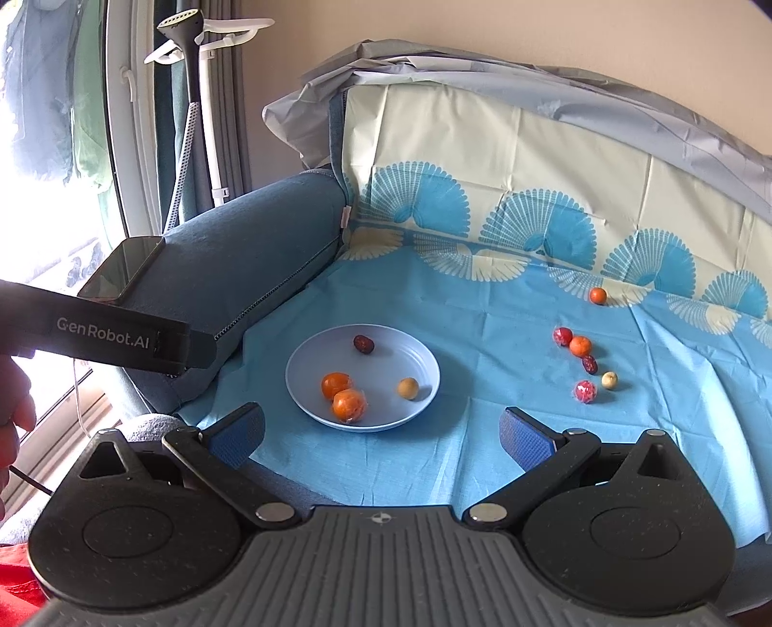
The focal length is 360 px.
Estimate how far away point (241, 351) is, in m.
0.503
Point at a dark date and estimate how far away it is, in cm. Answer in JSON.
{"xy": [363, 344], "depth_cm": 50.5}
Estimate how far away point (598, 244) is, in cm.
68.2
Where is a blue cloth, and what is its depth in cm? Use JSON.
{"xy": [434, 463], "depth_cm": 36.7}
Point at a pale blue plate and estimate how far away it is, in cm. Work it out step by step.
Position in the image: (309, 372)
Opposite edges: (285, 378), (440, 378)
Size in the image = 440 - 285 = 155 px
Real size ~ 19.3 cm
Distance from the camera = focal length * real size / size in the image = 360 * 19.3 / 155 = 44.8 cm
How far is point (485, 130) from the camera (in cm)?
67.4
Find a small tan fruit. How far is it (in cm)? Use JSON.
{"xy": [407, 388], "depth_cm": 43.3}
